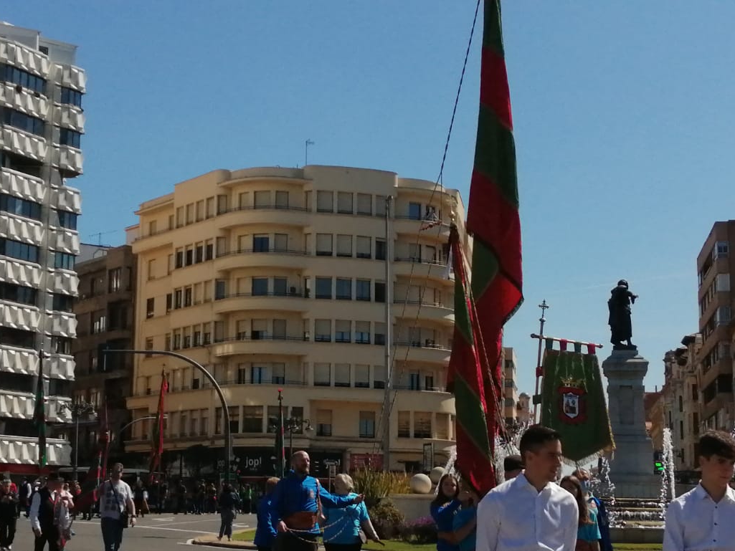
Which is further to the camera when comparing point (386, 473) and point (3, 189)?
point (3, 189)

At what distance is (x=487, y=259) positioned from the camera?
32.0 feet

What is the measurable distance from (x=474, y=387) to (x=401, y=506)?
90.3 ft

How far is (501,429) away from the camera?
10.2 meters

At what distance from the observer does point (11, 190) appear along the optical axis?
77.1 m

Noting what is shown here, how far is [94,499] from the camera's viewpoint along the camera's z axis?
82.1 ft

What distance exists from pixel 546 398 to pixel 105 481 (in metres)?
25.7

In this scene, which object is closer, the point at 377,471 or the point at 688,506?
the point at 688,506

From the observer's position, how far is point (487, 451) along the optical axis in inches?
373

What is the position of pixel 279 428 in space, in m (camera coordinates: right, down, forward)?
(-3.18, 5.51, 51.35)

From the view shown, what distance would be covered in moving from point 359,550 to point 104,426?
2343 inches

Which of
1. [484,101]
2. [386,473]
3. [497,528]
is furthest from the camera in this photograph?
[386,473]

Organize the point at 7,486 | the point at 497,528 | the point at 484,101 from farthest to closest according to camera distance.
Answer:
1. the point at 7,486
2. the point at 484,101
3. the point at 497,528

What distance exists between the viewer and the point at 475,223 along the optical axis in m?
9.65

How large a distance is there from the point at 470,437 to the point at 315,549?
461cm

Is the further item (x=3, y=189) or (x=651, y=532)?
(x=3, y=189)

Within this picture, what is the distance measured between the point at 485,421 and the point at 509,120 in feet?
6.93

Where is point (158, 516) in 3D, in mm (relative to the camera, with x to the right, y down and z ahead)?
(-8788, 10148, 59581)

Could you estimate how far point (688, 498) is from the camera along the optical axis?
6541 millimetres

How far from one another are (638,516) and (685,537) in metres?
29.8

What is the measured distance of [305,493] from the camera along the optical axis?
44.7 ft

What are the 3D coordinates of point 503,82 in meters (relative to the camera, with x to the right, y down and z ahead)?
(0.96, -1.37, 10.14)

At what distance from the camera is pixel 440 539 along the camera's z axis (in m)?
11.8
